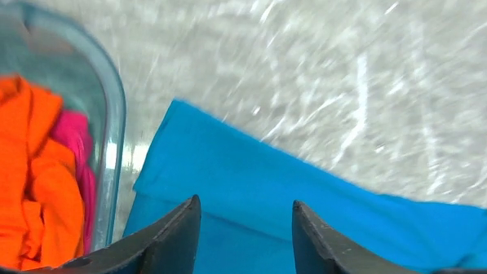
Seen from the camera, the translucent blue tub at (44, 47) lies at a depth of 0.301 m.
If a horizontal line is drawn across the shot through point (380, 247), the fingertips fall above it.
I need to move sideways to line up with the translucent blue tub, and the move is 0.201 m left.
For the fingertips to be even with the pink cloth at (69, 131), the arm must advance 0.121 m.
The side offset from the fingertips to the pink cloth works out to 0.163 m left.
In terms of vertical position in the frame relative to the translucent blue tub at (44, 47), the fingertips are further down.
